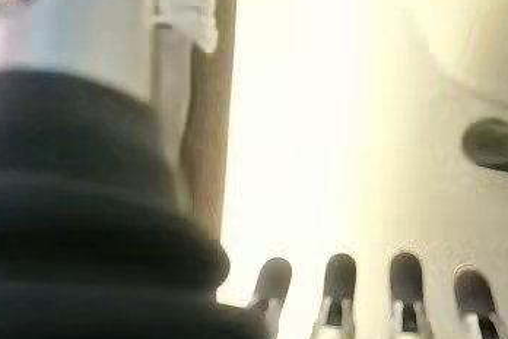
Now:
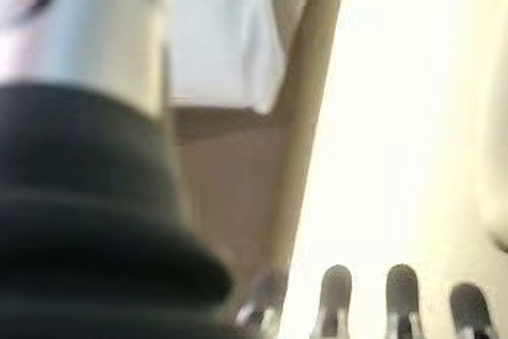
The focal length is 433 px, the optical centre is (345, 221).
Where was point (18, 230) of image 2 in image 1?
on the gripper
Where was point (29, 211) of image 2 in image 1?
on the gripper
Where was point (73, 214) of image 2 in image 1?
on the gripper
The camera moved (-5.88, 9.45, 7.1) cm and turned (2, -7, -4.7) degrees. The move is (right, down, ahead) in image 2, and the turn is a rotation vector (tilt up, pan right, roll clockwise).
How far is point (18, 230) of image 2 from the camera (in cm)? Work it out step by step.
Same point in image 1: it moves with the camera, so can't triangulate
Estimated depth ~ 5.1 cm
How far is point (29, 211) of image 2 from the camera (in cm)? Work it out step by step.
Same point in image 1: it moves with the camera, so can't triangulate
Estimated depth ~ 5.1 cm
